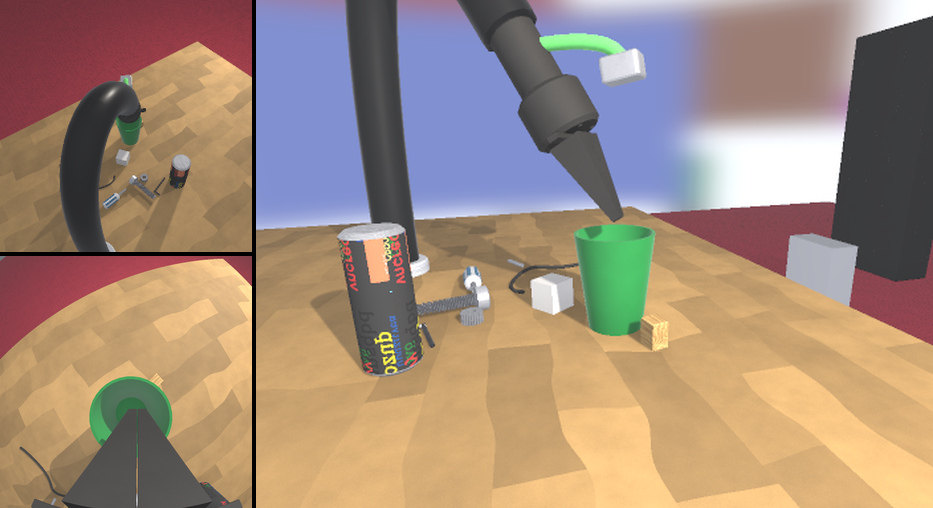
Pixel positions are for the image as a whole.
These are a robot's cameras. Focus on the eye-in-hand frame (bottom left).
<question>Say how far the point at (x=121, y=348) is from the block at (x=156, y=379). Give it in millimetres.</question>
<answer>The distance is about 93 mm.</answer>
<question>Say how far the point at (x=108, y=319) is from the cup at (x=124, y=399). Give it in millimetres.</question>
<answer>The distance is about 170 mm.</answer>
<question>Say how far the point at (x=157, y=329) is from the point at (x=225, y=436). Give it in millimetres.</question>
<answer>The distance is about 266 mm.</answer>
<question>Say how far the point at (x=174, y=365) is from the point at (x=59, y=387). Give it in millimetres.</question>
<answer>The distance is about 226 mm.</answer>
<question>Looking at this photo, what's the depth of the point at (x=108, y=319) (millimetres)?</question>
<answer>Approximately 282 mm.</answer>
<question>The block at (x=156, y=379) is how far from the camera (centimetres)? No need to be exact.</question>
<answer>It's about 23 cm away.</answer>
